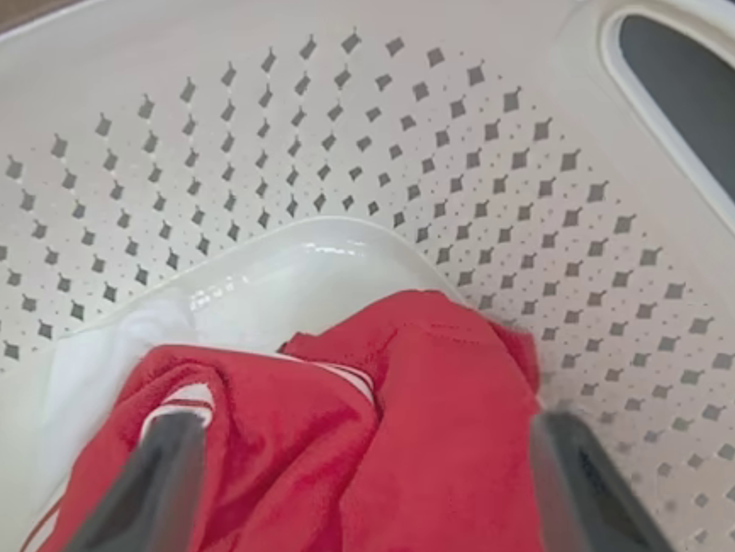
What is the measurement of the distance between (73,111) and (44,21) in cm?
2.9

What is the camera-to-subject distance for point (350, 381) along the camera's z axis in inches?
10.84

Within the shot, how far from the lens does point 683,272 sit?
26.0cm

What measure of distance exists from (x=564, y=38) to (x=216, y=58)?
0.332 feet

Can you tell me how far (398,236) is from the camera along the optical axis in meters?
0.338

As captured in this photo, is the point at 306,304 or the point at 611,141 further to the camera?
the point at 306,304

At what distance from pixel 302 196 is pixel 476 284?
0.075 m

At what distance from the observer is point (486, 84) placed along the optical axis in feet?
0.899

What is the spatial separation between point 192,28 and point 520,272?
0.146 m

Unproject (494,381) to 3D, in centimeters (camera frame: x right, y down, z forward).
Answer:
(4.4, 3.5, 27.5)

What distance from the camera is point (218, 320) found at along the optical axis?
31.9 cm

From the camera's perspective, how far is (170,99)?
0.794 feet

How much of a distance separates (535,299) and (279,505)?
12.4 centimetres

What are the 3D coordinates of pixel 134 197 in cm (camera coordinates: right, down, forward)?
(-7.2, -2.4, 26.5)

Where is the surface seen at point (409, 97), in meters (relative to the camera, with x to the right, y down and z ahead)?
(0.015, -0.058, 0.285)

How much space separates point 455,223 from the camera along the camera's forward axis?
0.317 meters

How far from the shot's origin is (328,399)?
0.268 m

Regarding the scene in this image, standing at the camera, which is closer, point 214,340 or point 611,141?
point 611,141

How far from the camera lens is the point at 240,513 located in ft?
0.841
